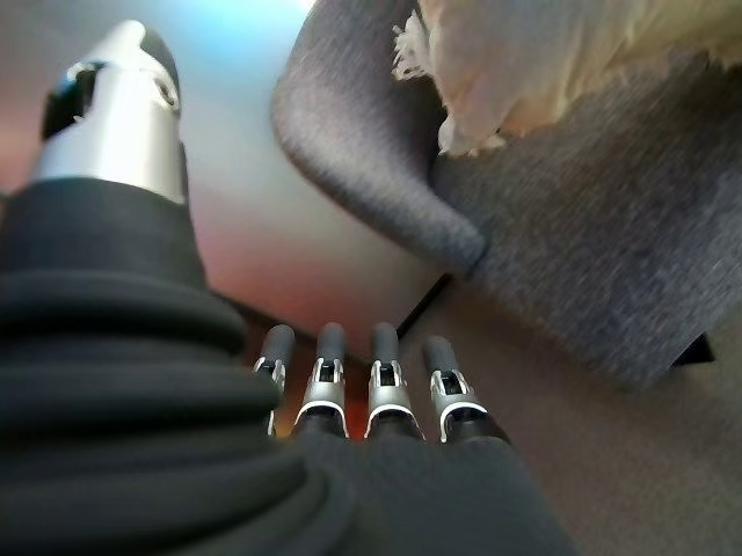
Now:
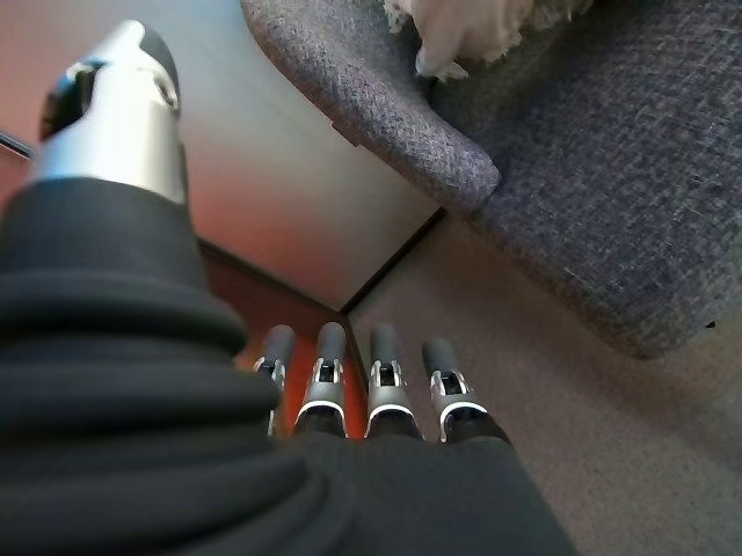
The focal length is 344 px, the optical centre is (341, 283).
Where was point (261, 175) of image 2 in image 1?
[294, 240]
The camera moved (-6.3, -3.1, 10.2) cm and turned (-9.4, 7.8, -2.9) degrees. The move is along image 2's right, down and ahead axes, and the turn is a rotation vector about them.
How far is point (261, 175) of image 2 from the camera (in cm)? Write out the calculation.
Match in image 1: (294, 240)
Lens distortion: small
With the camera's turn undone = (294, 240) rotated by (9.4, -7.8, 2.9) degrees = (246, 175)
Shift in x = 246 - 261 = -15 px
Pixels from centre = 246 - 341 = -95 px
Depth = (focal length * move right - pixels from centre * move ahead) / shift = (344 * (-6.3) - (-95) * 10.2) / (-15) = (-2167.2 - (-969)) / (-15) = -1198.2 / (-15) = 79.9 cm
